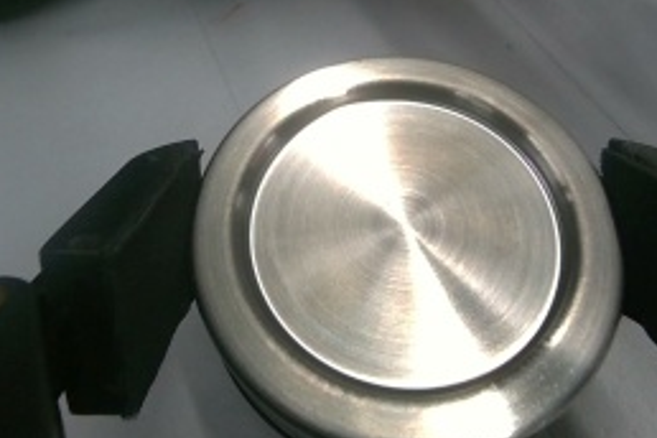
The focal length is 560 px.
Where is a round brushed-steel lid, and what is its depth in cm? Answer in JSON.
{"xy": [408, 266], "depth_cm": 7.9}
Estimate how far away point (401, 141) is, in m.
0.090
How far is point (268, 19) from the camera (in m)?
0.180
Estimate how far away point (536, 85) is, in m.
0.160
